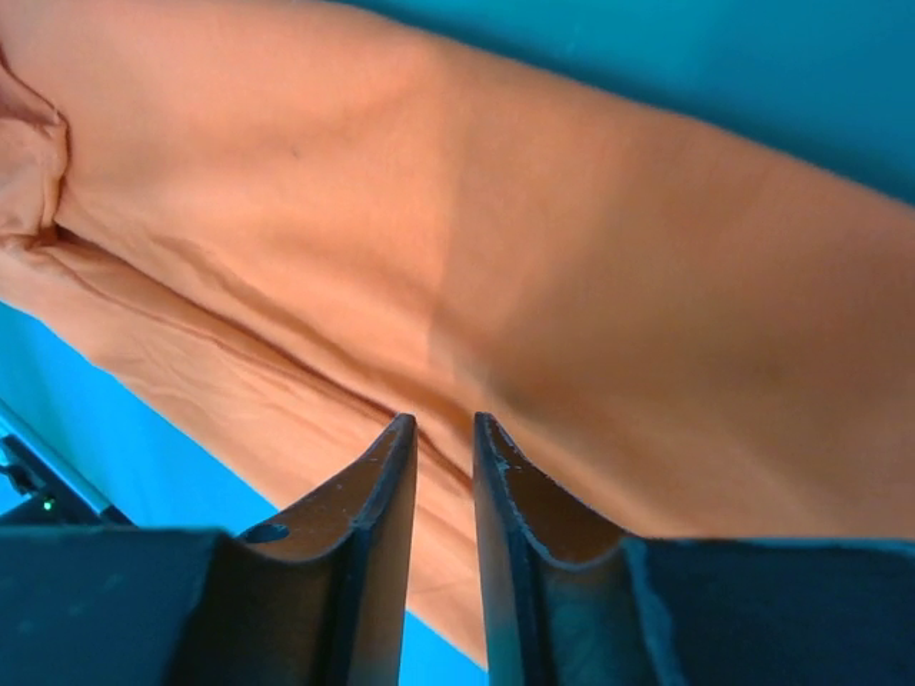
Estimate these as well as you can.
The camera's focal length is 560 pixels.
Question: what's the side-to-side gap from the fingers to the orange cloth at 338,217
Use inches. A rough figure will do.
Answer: left 1 in

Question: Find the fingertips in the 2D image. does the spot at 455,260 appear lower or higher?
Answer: higher

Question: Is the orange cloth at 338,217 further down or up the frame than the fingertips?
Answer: up

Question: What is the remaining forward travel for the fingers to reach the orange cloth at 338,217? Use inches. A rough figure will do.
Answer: 2 in

